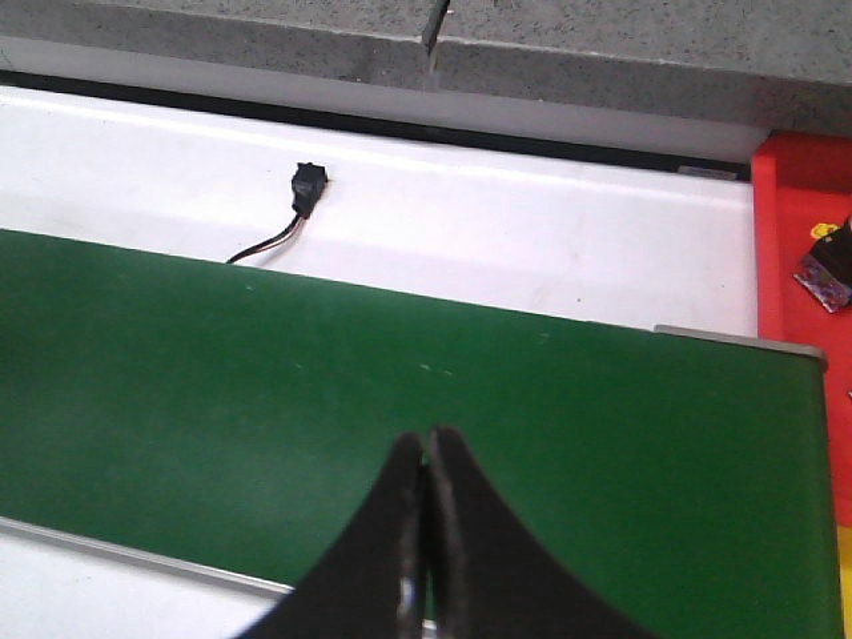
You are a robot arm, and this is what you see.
Q1. From the wrist cam's point of view, where is the red tray at (803, 172) relative to the gripper's aim, horizontally and vertically? Roughly is fine.
A1. right 24 centimeters and up 0 centimeters

Q2. Tell me the along-axis distance from the gripper's tips to the red tray at (803, 172). Roughly is fine.
A2. 34 centimeters

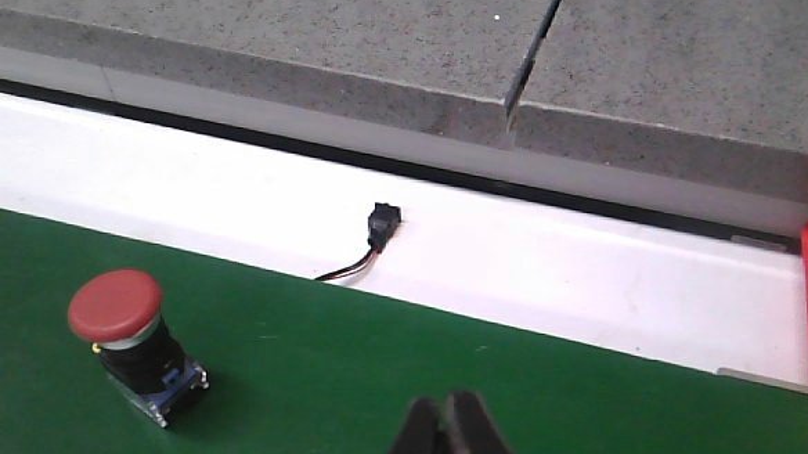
Q3. Tell me the along-axis distance from the gripper's tips to the red button at (118, 301). Roughly is fine.
A3. 15 centimeters

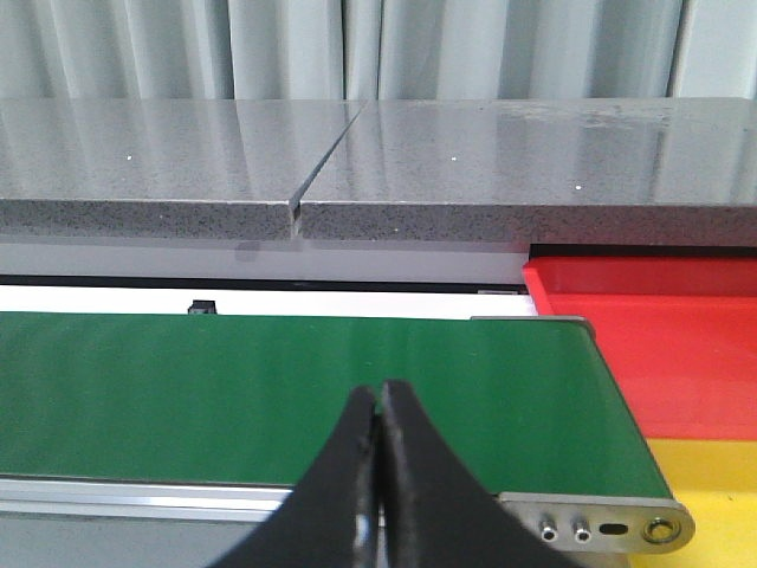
Q4. Tell me the along-axis distance from the gripper's tips to the green conveyor belt at (219, 399). Roughly is fine.
A4. 17 centimeters

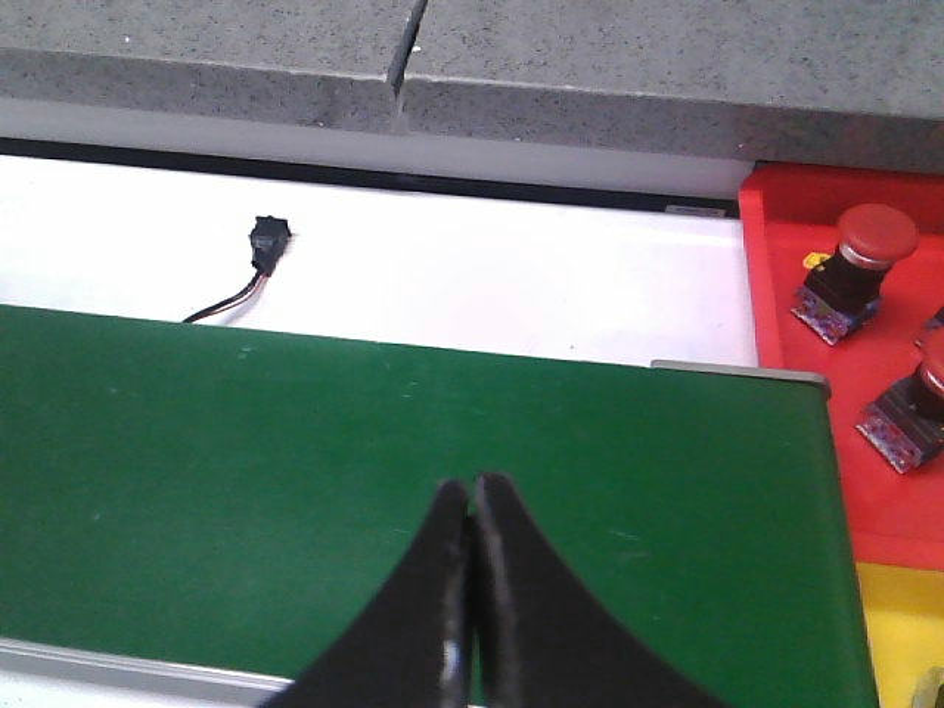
Q5. Tell me the along-axis distance from the gripper's tips to the red tray at (791, 202). Roughly is fine.
A5. 36 centimeters

